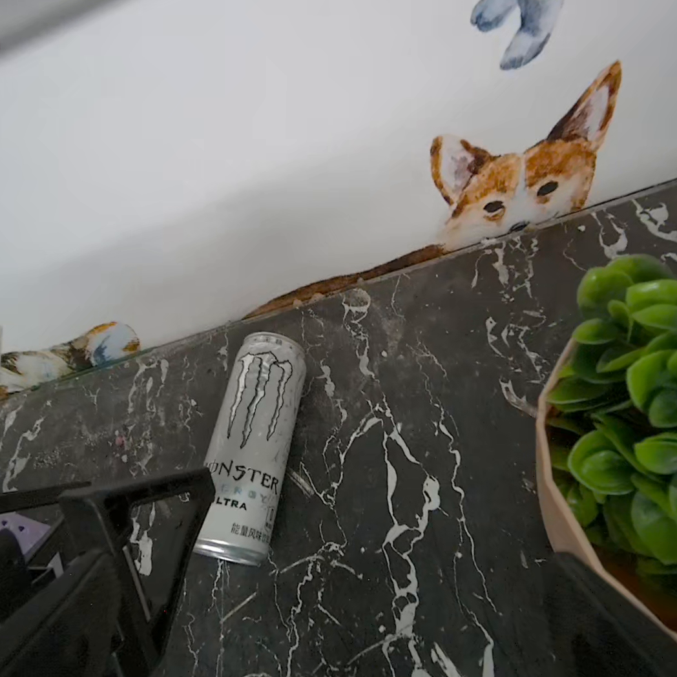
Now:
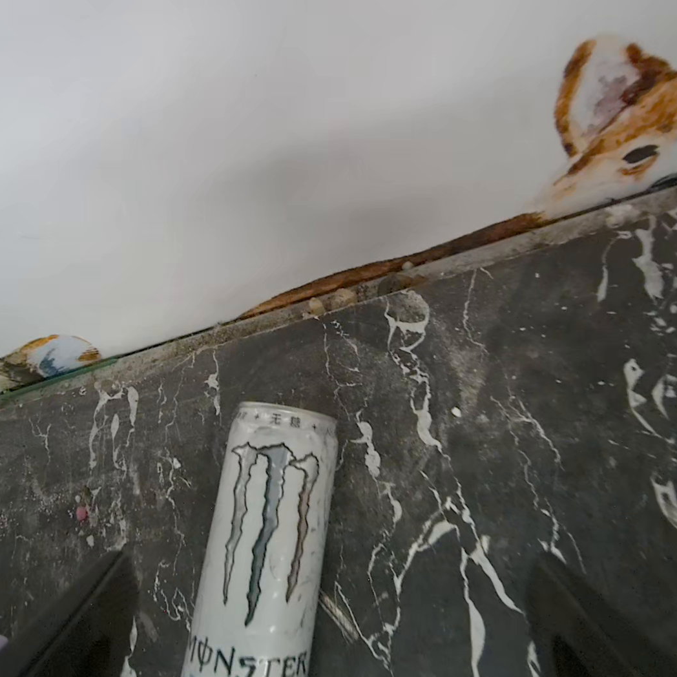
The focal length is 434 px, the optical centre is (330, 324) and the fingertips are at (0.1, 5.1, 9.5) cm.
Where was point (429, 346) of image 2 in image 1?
[369, 319]
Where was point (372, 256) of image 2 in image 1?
[336, 272]
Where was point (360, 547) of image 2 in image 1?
[319, 439]
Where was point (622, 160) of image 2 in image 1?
[483, 210]
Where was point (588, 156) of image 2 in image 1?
[461, 205]
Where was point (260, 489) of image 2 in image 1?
[254, 376]
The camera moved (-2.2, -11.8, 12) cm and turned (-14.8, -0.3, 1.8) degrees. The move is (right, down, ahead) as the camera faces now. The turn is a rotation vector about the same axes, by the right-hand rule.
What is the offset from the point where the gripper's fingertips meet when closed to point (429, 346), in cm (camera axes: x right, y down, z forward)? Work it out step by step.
Match in image 1: (369, 319)
Lens distortion: small
With the camera's turn undone = (369, 319) rotated by (14.8, 0.3, -1.8) degrees = (371, 203)
Shift in y = 203 - 346 = -143 px
Pixels from centre = 203 - 324 = -121 px
Depth = (focal length * move down - pixels from centre * move ahead) / shift = (434 * (-11.8) - (-121) * 12) / (-143) = (-5121.2 - (-1452)) / (-143) = -3669.2 / (-143) = 25.7 cm
Right of the camera = (x - centre x) * depth / focal length = (429 - 330) * 25.7 / 434 = 5.9 cm
Down from the camera = (y - centre y) * depth / focal length = (346 - 324) * 25.7 / 434 = 1.3 cm
Offset = (right, down, depth) - fingertips = (5.9, 1.3, 25.7) - (0.1, 5.1, 9.5) = (5.8, -3.8, 16.2) cm
Is that point where the fingertips would close? no
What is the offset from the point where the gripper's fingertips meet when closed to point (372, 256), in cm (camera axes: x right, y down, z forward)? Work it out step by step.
Match in image 1: (336, 272)
Lens distortion: small
With the camera's turn undone = (336, 272) rotated by (14.8, 0.3, -1.8) degrees = (335, 152)
Shift in y = 152 - 256 = -104 px
Pixels from centre = 152 - 324 = -172 px
Depth = (focal length * move down - pixels from centre * move ahead) / shift = (434 * (-11.8) - (-172) * 12) / (-104) = (-5121.2 - (-2064)) / (-104) = -3057.2 / (-104) = 29.4 cm
Right of the camera ≈ 2.8 cm
Down from the camera ≈ -4.3 cm
Offset = (right, down, depth) - fingertips = (2.8, -4.3, 29.4) - (0.1, 5.1, 9.5) = (2.7, -9.4, 19.9) cm
Is that point where the fingertips would close? no
